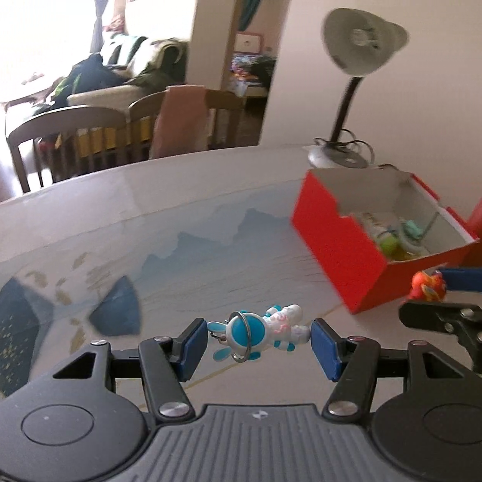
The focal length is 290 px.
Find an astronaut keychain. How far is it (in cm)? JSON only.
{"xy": [248, 333], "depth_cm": 14.0}
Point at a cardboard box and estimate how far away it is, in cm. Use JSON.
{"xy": [359, 271], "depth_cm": 34.8}
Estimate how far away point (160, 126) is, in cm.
89.0
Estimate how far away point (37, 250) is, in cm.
34.4
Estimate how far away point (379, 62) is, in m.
0.371
